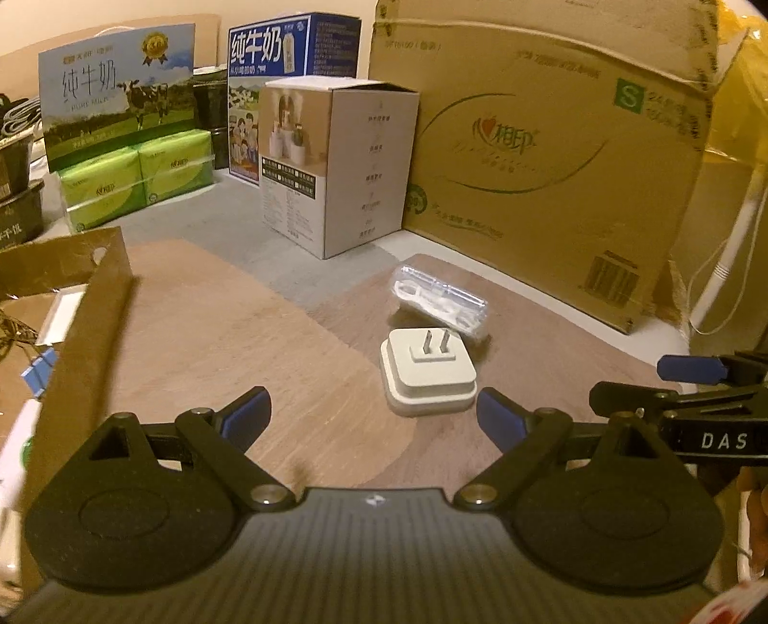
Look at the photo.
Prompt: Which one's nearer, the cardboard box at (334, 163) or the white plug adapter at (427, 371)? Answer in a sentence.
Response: Comparing the cardboard box at (334, 163) and the white plug adapter at (427, 371), the smaller distance from the camera belongs to the white plug adapter.

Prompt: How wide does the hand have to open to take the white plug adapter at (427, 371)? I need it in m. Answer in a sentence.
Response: The real width of the white plug adapter at (427, 371) is roughly 0.063 metres.

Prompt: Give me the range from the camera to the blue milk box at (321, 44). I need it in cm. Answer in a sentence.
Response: The blue milk box at (321, 44) has a depth from the camera of 36.0 centimetres.

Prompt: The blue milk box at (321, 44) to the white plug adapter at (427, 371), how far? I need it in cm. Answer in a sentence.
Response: A straight line from the blue milk box at (321, 44) to the white plug adapter at (427, 371) would be 40.5 centimetres long.

